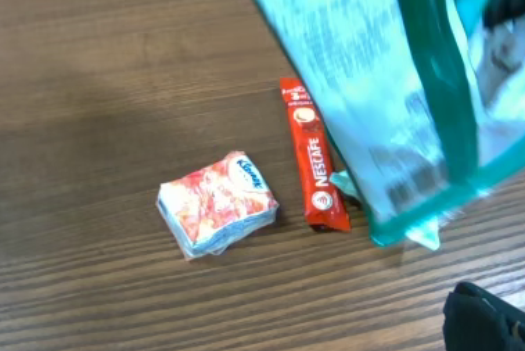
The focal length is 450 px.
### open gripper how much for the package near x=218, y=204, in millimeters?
71 millimeters.

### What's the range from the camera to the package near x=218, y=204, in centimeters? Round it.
30 centimeters.

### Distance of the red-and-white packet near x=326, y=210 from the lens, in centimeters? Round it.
32 centimeters.

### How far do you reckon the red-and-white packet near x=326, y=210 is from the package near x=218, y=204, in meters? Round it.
0.08 meters.

